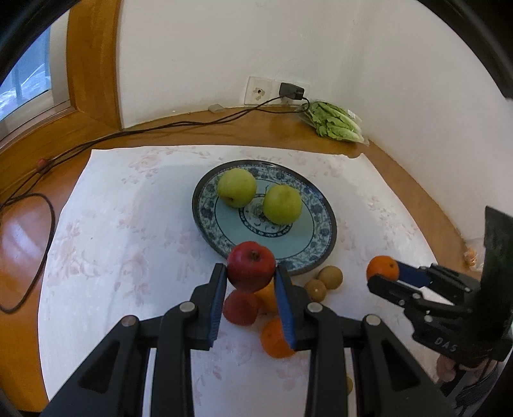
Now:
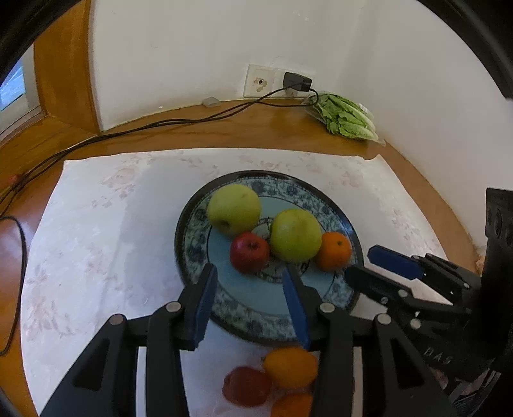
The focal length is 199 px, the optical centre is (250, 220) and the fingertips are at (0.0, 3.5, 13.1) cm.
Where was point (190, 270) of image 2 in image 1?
[203, 221]
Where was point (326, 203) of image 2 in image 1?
[307, 185]
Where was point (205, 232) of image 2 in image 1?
[213, 200]
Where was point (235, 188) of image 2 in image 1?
[237, 172]
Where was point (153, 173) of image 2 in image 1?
[171, 161]
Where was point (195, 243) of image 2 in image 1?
[206, 206]
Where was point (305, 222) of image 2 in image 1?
[288, 194]
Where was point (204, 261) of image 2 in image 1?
[212, 218]
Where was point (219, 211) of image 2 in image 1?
[227, 190]
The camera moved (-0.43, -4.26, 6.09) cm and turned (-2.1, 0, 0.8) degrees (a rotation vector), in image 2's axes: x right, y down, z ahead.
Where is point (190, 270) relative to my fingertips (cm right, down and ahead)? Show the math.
In image 1: (203, 221)
Lens distortion: small
Without the rotation = (203, 221) rotated by (2.1, 0, -0.8) degrees = (203, 214)
Disparity in y = 214 - 270 = -56 px
Pixels from centre = 214 - 220 = -6 px
Depth = (focal length · move down - pixels from centre · move ahead) / disparity = (199 · (-4.26) - (-6) · 6.09) / (-56) = (-847.74 - (-36.54)) / (-56) = -811.2 / (-56) = 14.5 cm
Right of the camera ≈ -4.6 cm
Down from the camera ≈ 3.9 cm
Offset = (right, down, depth) - fingertips = (-4.6, 3.9, 14.5) - (0.0, 3.5, 13.1) = (-4.6, 0.4, 1.4) cm
Would the fingertips close on that exact spot? maybe
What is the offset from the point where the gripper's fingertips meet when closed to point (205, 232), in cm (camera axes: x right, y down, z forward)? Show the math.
In image 1: (213, 200)
Lens distortion: small
Without the rotation = (213, 200) rotated by (2.1, 0, -0.8) degrees = (213, 193)
Disparity in y = 193 - 232 = -39 px
Pixels from centre = 193 - 220 = -27 px
Depth = (focal length · move down - pixels from centre · move ahead) / disparity = (199 · (-4.26) - (-27) · 6.09) / (-39) = (-847.74 - (-164.43)) / (-39) = -683.31 / (-39) = 17.5 cm
Right of the camera = (x - centre x) · depth / focal length = (205 - 250) · 17.5 / 199 = -4.0 cm
Down from the camera = (y - centre y) · depth / focal length = (232 - 220) · 17.5 / 199 = 1.1 cm
Offset = (right, down, depth) - fingertips = (-4.0, 1.1, 17.5) - (0.0, 3.5, 13.1) = (-4.0, -2.4, 4.4) cm
Would the fingertips close on that exact spot? no
